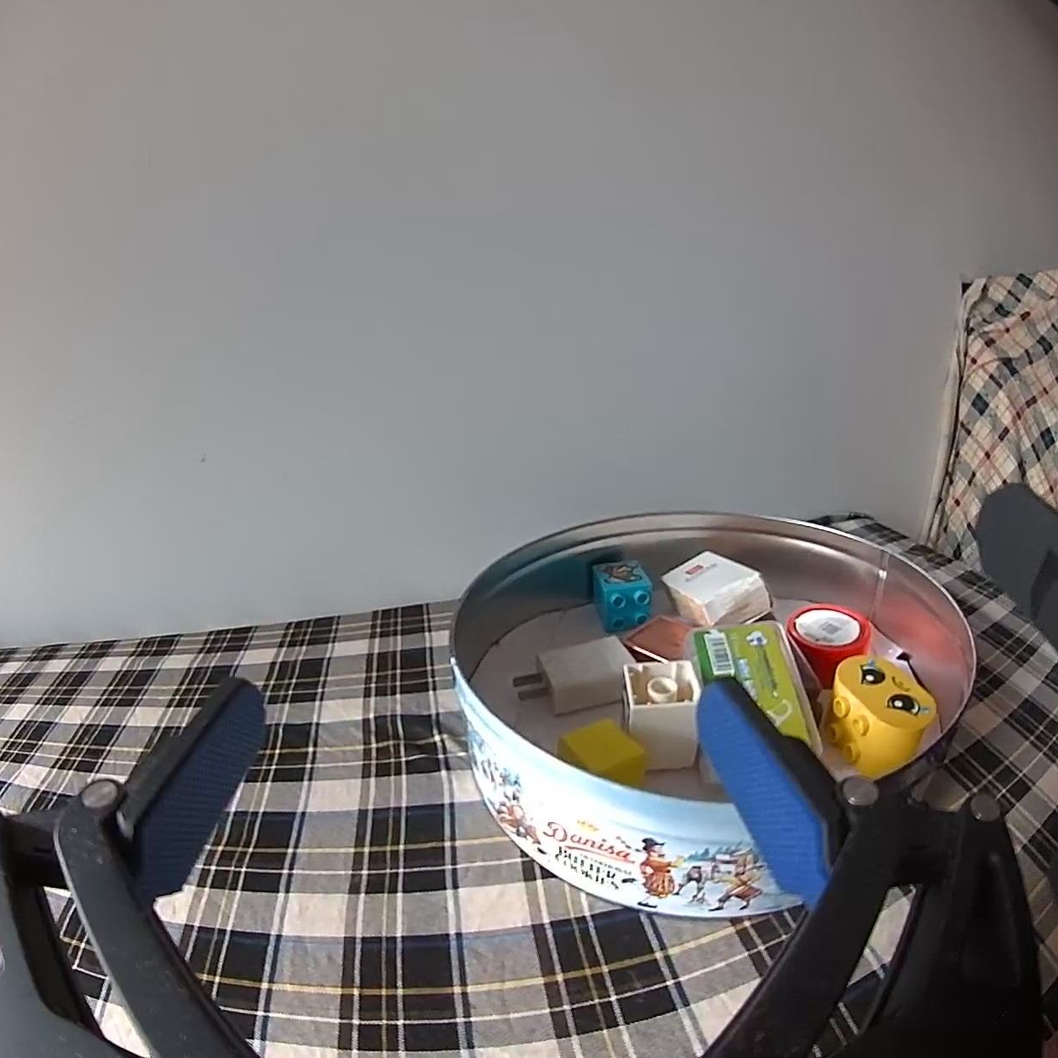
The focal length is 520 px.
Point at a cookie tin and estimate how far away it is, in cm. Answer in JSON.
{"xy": [579, 837], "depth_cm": 14.8}
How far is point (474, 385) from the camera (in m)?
0.373
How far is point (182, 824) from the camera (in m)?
0.064
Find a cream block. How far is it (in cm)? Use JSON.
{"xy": [661, 708], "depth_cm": 18.9}
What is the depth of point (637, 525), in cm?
33.9
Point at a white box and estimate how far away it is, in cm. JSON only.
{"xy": [714, 586], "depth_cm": 27.0}
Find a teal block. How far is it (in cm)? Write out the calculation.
Location: (622, 595)
Edge pixels: (593, 601), (653, 594)
Apparent size = √((653 − 593)² + (601 − 594)²) = 60 px
Physical size ≈ 3.8 cm
Distance from the camera = focal length × physical size ÷ apparent size = 520 × 3.8 ÷ 60 = 32.9 cm
